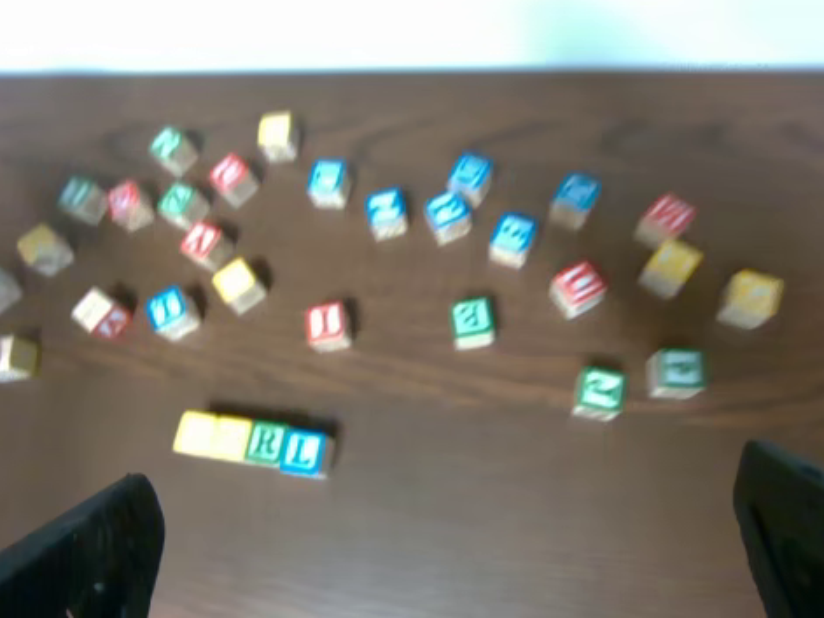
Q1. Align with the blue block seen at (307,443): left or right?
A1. Pretty sure it's left.

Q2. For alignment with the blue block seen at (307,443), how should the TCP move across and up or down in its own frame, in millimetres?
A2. Go 94 mm left and 208 mm down.

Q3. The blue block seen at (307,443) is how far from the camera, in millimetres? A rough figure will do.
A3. Close to 433 mm.

